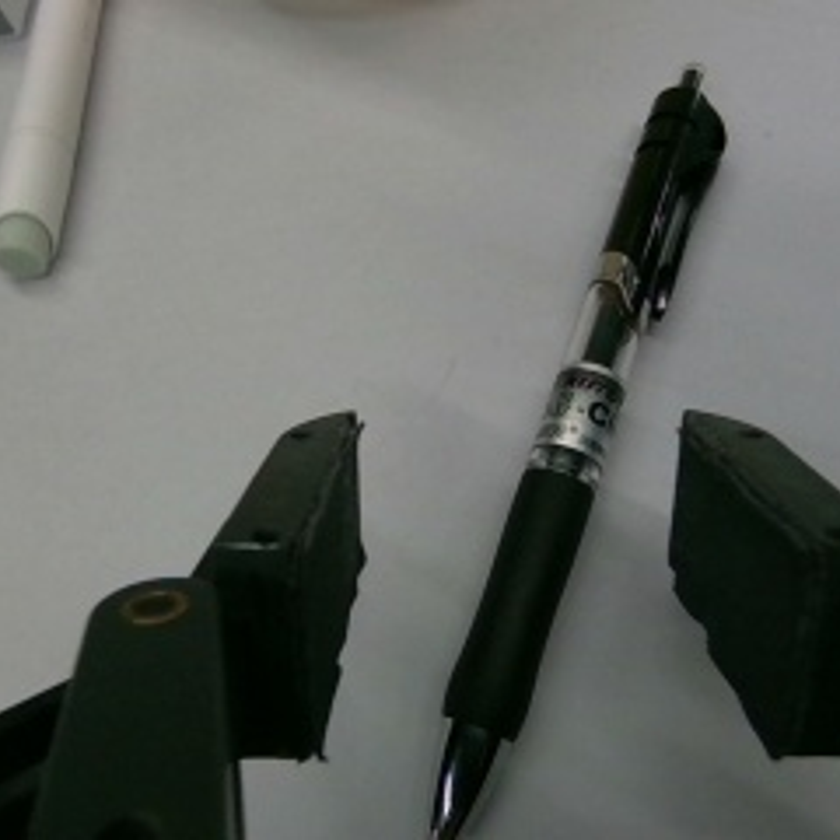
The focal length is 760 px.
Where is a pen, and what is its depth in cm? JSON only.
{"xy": [684, 138], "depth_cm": 14.5}
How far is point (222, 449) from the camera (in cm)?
13.3
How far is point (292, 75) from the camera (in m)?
0.173
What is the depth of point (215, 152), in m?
0.164
